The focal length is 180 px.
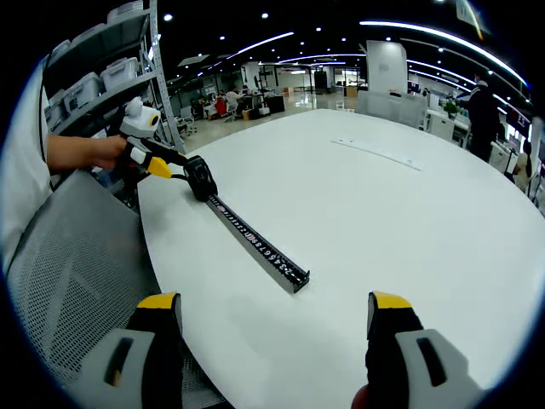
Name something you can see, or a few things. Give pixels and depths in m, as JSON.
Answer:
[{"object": "black tape measure case", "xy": [202, 182], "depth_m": 0.334}, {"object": "white power strip", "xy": [376, 152], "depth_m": 0.445}]

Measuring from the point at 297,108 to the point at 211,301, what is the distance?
4.789m

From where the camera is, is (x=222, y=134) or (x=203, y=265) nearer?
(x=203, y=265)

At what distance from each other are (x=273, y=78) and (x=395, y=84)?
4001 mm

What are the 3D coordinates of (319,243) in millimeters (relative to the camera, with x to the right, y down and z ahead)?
(60, 45, 240)

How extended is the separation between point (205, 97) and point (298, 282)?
664.8 centimetres

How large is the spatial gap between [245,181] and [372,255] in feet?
0.974

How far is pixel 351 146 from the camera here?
0.488 meters

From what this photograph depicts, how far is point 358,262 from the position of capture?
8.11 inches

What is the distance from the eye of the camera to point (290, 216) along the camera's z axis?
11.30 inches

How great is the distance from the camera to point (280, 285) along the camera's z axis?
200mm

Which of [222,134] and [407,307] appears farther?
[222,134]

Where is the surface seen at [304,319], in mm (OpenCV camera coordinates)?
(30, 114, 164)

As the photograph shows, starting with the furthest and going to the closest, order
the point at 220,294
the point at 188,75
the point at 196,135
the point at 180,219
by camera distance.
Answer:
the point at 188,75 → the point at 196,135 → the point at 180,219 → the point at 220,294

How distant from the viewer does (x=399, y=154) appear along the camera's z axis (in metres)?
0.430

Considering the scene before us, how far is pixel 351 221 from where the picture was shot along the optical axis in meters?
0.263

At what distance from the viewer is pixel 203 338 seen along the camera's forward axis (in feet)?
0.497

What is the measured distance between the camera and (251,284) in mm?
204
